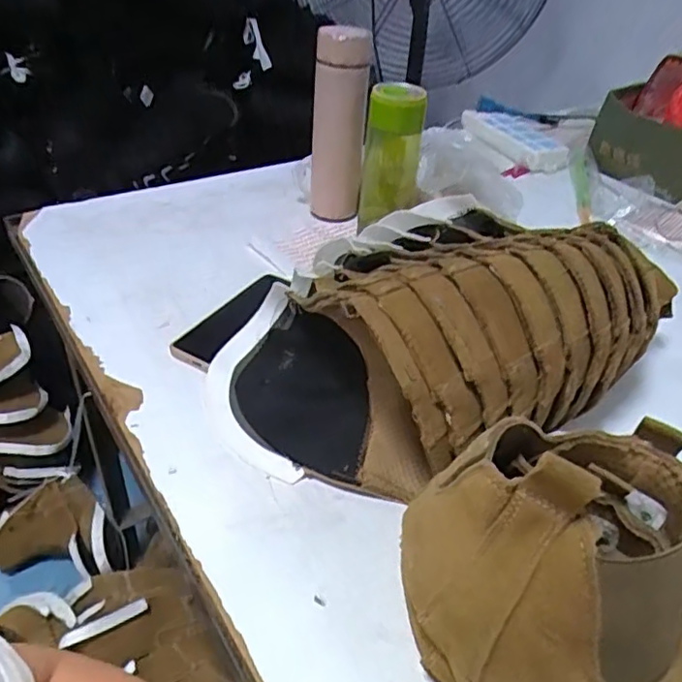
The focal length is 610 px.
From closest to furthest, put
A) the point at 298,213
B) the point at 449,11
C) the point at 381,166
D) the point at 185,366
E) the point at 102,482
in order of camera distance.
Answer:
the point at 185,366 → the point at 381,166 → the point at 298,213 → the point at 102,482 → the point at 449,11

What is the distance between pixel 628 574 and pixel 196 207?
0.752 metres

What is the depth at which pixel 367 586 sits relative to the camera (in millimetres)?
404

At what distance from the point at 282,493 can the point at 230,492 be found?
4.0cm

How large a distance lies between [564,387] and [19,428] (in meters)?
1.125

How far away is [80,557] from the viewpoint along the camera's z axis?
116.9 cm

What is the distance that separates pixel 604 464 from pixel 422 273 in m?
0.190

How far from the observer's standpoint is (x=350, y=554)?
42.3 cm

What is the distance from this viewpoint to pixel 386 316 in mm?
407

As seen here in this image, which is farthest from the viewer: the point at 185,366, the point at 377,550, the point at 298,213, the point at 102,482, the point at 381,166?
the point at 102,482

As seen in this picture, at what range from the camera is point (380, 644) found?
0.375 metres

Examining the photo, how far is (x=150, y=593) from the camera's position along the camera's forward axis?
108.5 cm

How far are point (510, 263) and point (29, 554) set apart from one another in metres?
1.236

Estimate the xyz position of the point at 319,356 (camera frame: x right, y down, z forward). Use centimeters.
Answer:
(-1.9, 1.4, 53.9)

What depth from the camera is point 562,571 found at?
0.256 meters

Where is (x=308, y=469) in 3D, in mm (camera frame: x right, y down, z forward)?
(-26, 101, 479)

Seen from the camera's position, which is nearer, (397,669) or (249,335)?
(397,669)

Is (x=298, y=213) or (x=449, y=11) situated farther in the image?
(x=449, y=11)

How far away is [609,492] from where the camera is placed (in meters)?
0.286

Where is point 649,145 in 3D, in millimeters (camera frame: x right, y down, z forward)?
(483, -306, 953)

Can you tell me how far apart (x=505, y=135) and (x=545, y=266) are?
0.732 meters

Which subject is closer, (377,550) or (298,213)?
(377,550)

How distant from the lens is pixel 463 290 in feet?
1.364
